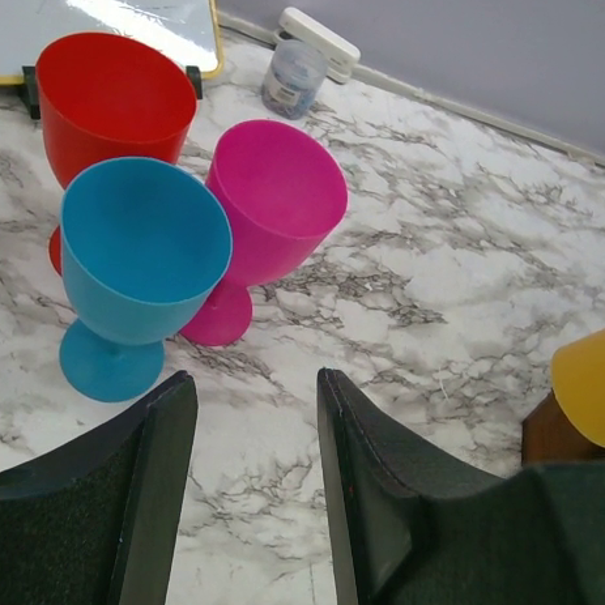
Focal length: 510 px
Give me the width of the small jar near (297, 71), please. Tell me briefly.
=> I'd put it at 5.5 centimetres.
